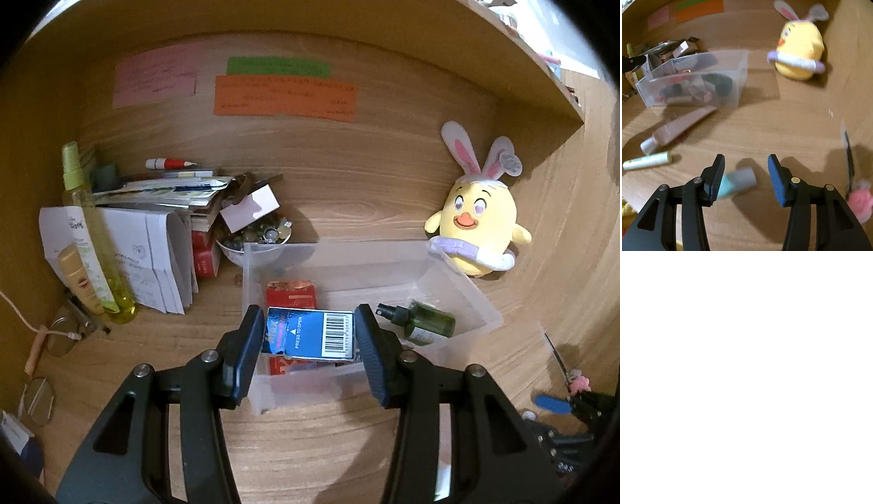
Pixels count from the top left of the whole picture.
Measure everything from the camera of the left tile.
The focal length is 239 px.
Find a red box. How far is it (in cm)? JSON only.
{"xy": [291, 297], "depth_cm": 26.2}
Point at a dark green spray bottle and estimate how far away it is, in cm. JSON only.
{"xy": [422, 322], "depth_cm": 23.2}
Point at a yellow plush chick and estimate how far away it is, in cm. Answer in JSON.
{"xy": [477, 229], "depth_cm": 31.2}
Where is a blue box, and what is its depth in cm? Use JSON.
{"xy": [310, 337], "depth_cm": 11.7}
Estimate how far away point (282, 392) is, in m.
0.147
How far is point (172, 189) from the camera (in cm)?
22.9
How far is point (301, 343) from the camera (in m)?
0.115
